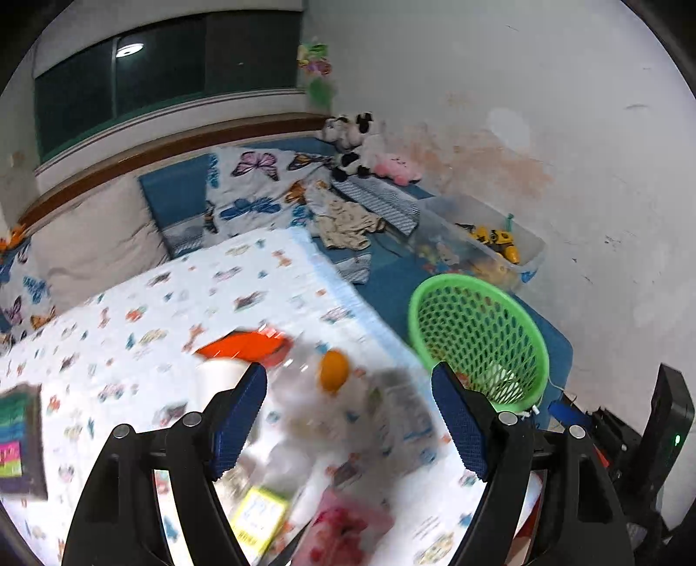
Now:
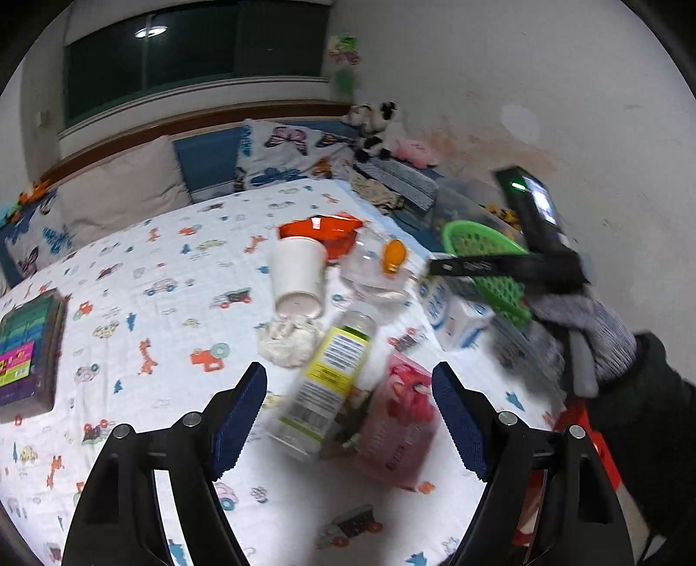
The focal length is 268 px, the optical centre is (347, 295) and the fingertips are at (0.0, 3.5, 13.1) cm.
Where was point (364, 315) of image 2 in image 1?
[284, 470]
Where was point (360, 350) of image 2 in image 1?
[277, 513]
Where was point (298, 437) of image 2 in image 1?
out of view
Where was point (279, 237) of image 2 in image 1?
[204, 357]
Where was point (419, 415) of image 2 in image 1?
[345, 558]
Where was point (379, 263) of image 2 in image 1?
[314, 383]
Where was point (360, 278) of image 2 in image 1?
[293, 402]
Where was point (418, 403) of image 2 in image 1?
[344, 549]
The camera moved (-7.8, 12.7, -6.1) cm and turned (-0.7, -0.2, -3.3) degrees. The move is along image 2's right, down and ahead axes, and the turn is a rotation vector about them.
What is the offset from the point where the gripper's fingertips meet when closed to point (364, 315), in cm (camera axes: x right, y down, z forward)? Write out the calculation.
In image 1: (284, 470)
Lens distortion: too large to triangulate
Depth by eye ≈ 26.1 cm
Right of the camera = (x − centre x) × depth ÷ focal length = (364 − 347) × 26.1 ÷ 268 = 1.7 cm
Down from the camera = (y − centre y) × depth ÷ focal length = (315 − 295) × 26.1 ÷ 268 = 1.9 cm
From the fingertips = (right, down, depth) − fingertips = (1.7, 1.9, 26.1) − (0.0, 3.5, 13.1) = (1.7, -1.6, 13.0) cm
Would closing now pinch that exact spot? no
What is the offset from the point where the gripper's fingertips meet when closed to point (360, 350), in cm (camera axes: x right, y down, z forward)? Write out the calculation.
In image 1: (277, 513)
Lens distortion: too large to triangulate
Depth by eye ≈ 22.5 cm
Right of the camera = (x − centre x) × depth ÷ focal length = (360 − 347) × 22.5 ÷ 268 = 1.1 cm
Down from the camera = (y − centre y) × depth ÷ focal length = (350 − 295) × 22.5 ÷ 268 = 4.6 cm
From the fingertips = (right, down, depth) − fingertips = (1.1, 4.6, 22.5) − (0.0, 3.5, 13.1) = (1.1, 1.1, 9.4) cm
Would closing now pinch that exact spot? no
